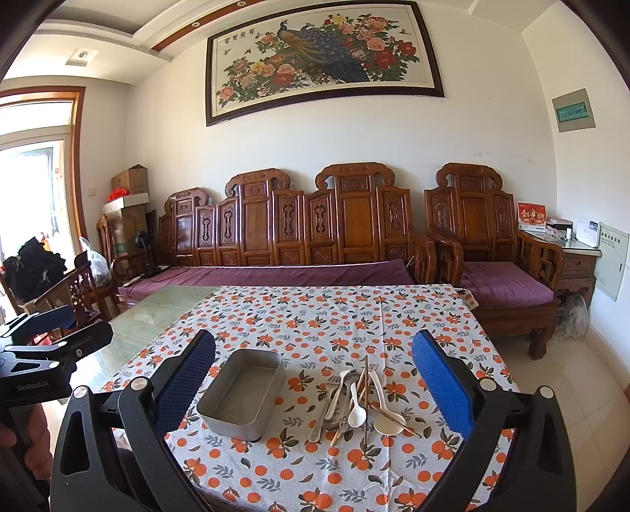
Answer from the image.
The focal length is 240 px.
Input: Does the point at 468,295 lie farther from the camera than the point at 321,145? True or false?
Output: False.
Input: Does the point at 206,351 lie farther from the camera than the point at 127,246? True or false?
Output: False.
Input: Does the point at 296,462 lie farther from the camera than the point at 175,105? True or false?
Output: False.
Input: Compute the norm of the vector from the point at 175,105 to the point at 296,462.
Output: 8.4 ft.
Input: So how far away from us is the point at 339,124 in this picture?
Output: 4.7 ft.
